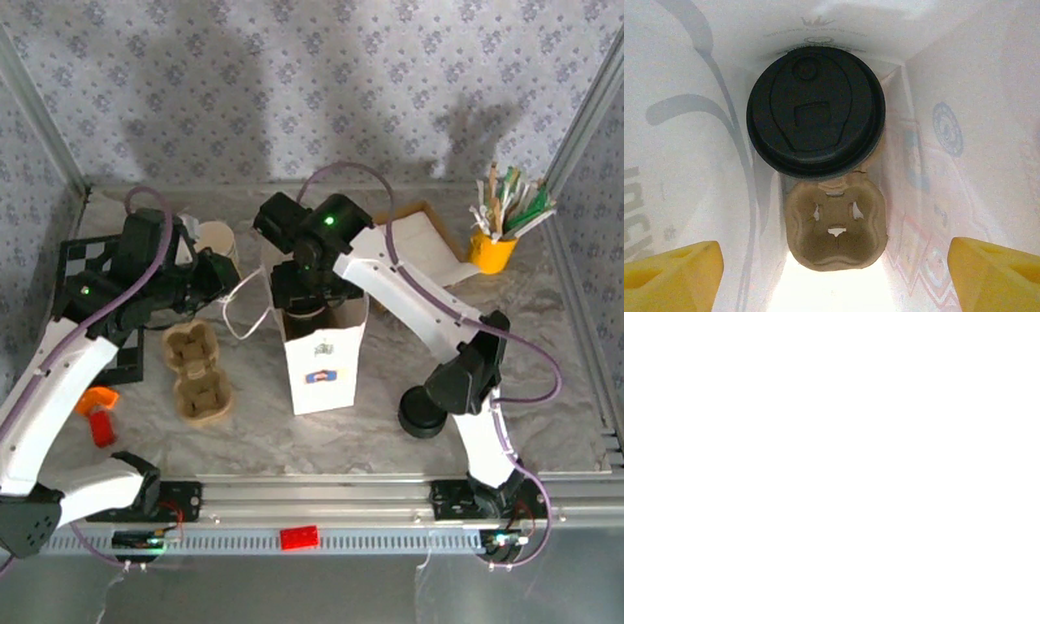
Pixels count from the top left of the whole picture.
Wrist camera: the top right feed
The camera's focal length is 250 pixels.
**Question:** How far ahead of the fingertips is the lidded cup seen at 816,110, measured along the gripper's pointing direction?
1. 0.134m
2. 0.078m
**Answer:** 2. 0.078m

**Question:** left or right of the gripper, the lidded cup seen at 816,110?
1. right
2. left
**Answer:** 2. left

